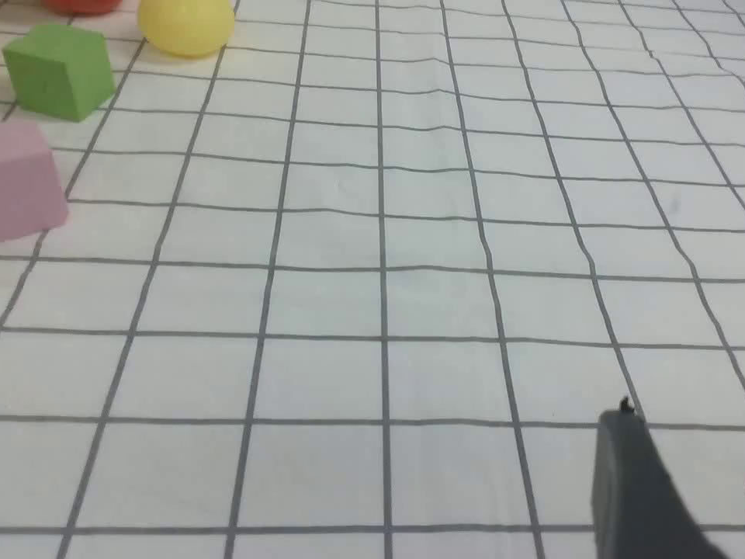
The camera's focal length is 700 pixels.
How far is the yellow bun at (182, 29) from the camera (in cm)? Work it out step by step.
Real size ~ 5.6 cm
Edge pixels: (139, 29), (233, 29)
Size in the image = 233 - 139 = 94 px
Depth = focal length * real size / size in the image = 700 * 5.6 / 94 = 41.7 cm
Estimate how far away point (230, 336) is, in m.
0.286
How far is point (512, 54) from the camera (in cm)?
49.1
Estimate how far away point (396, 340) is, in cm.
29.3
